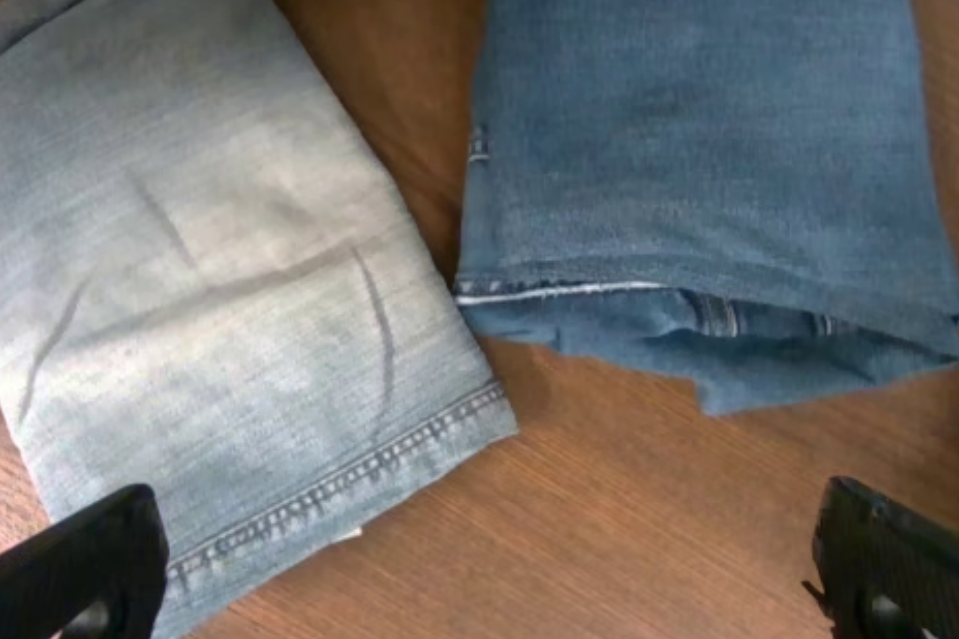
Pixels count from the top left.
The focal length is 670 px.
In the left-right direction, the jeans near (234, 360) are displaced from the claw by 9.6 centimetres to the left.
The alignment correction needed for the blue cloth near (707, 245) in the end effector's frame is 7.6 centimetres to the right and 2.2 centimetres down.
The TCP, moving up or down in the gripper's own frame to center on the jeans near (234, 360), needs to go 6.3 centimetres down.
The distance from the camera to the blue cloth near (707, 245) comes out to 24.0 centimetres.
